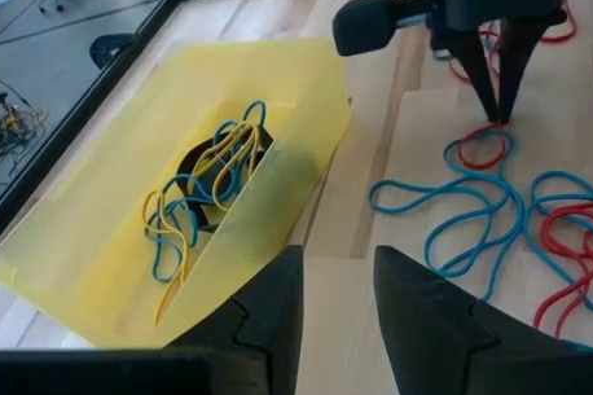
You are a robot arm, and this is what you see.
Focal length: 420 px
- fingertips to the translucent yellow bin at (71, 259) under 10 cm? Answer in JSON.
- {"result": false}
